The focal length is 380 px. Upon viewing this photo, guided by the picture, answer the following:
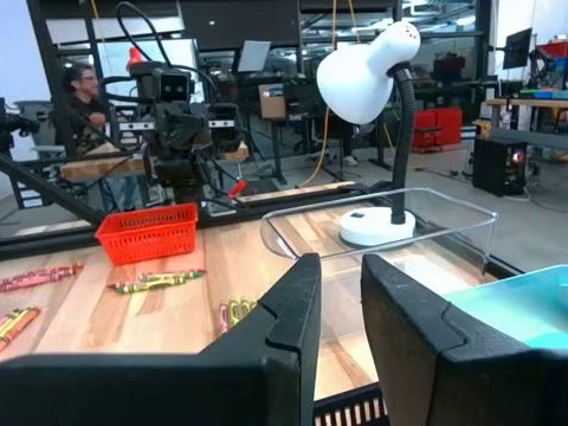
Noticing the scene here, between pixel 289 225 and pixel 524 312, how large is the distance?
0.447 metres

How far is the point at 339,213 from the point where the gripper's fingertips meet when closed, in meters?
0.667

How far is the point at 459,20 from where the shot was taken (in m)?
4.777

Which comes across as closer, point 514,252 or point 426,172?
point 514,252

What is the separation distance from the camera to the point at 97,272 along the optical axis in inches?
24.06

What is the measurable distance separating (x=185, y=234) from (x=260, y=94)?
3.882 meters

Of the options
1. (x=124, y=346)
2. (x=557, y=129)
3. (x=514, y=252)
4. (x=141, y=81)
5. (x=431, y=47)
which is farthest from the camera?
(x=431, y=47)

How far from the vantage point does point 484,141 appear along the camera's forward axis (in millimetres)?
3586

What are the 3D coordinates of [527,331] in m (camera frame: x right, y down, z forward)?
(0.231, 0.113, 0.348)

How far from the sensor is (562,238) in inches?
98.11

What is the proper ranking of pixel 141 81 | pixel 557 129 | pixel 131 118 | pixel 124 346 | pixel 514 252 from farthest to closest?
pixel 557 129
pixel 514 252
pixel 141 81
pixel 131 118
pixel 124 346

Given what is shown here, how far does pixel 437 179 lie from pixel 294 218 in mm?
3760

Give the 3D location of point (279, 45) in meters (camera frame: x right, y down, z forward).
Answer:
(-0.044, -2.027, 4.653)

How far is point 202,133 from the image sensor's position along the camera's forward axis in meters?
0.553

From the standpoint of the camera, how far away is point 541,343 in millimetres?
340

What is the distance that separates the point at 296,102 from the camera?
429.8 cm

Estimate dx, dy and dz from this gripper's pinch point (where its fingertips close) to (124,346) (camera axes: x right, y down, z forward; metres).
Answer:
(-0.187, 0.124, 0.315)

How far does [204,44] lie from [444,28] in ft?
10.025

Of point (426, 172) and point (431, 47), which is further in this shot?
point (431, 47)

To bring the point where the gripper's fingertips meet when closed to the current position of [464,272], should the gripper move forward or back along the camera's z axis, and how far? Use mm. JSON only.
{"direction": "forward", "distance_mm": 379}

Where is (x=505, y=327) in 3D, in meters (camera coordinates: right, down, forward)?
(0.208, 0.107, 0.346)

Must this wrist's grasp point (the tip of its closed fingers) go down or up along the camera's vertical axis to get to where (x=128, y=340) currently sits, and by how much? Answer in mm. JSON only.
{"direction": "down", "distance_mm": 121}

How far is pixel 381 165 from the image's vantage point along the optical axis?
4539mm

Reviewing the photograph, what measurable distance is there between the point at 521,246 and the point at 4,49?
443.3 cm

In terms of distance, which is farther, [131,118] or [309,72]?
[309,72]

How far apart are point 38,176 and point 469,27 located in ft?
18.078

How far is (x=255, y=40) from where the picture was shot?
180.35 inches
